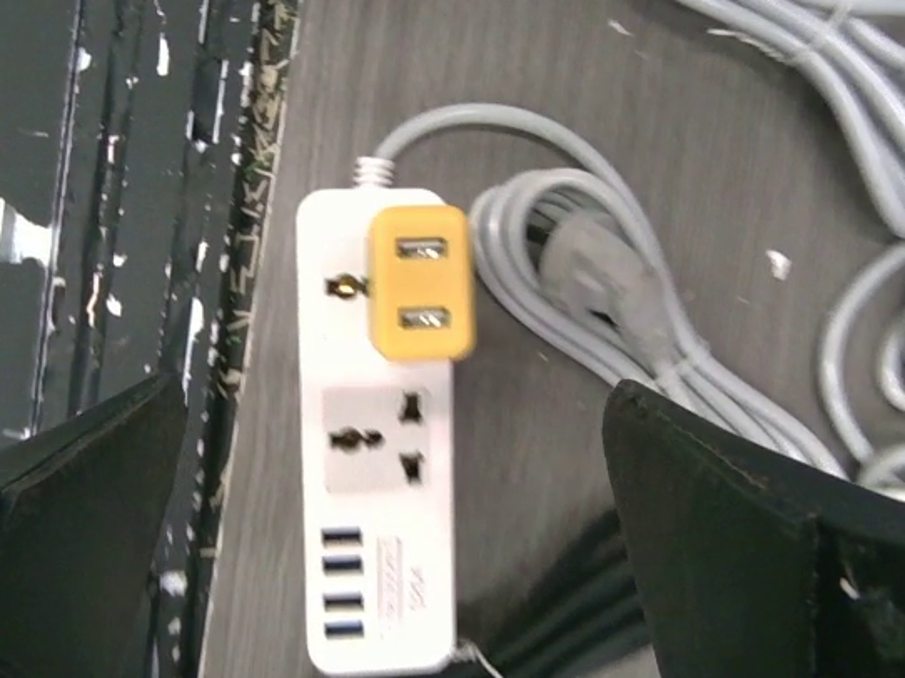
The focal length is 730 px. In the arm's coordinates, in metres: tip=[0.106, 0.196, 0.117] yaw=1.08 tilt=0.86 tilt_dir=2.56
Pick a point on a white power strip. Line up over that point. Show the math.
White power strip: at (378, 414)
Going straight down, the gripper lands at: (366, 358)
Offset right in the picture ≈ 0.004 m
Offset up in the picture ≈ -0.017 m
Picture right, in the arm's axes = (cos(yaw), sin(yaw)) = (cos(1.08), sin(1.08)) = (0.471, 0.882)
Picture up, in the arm's axes = (-sin(yaw), cos(yaw)) = (-0.882, 0.471)
Move = offset right × picture right + offset up × picture up = 0.004 × (0.471, 0.882) + (-0.017) × (-0.882, 0.471) = (0.017, -0.004) m
Goal = tip + move = (0.106, 0.196) + (0.017, -0.004) = (0.123, 0.192) m
Distance to move = √(0.017² + (-0.004)²) = 0.017 m
Lined up before the move (within 0.02 m)? 0.017 < 0.02, so yes
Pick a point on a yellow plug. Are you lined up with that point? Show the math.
Yellow plug: at (423, 268)
Going straight down, the gripper lands at: (366, 358)
Offset right in the picture ≈ 0.012 m
Offset up in the picture ≈ 0.028 m
Picture right, in the arm's axes = (cos(yaw), sin(yaw)) = (cos(1.08), sin(1.08)) = (0.471, 0.882)
Picture up, in the arm's axes = (-sin(yaw), cos(yaw)) = (-0.882, 0.471)
Move = offset right × picture right + offset up × picture up = 0.012 × (0.471, 0.882) + 0.028 × (-0.882, 0.471) = (-0.019, 0.024) m
Goal = tip + move = (0.106, 0.196) + (-0.019, 0.024) = (0.087, 0.220) m
Distance to move = √((-0.019)² + 0.024²) = 0.031 m
Lined up (within 0.02 m)? 0.031 ≥ 0.02, so no
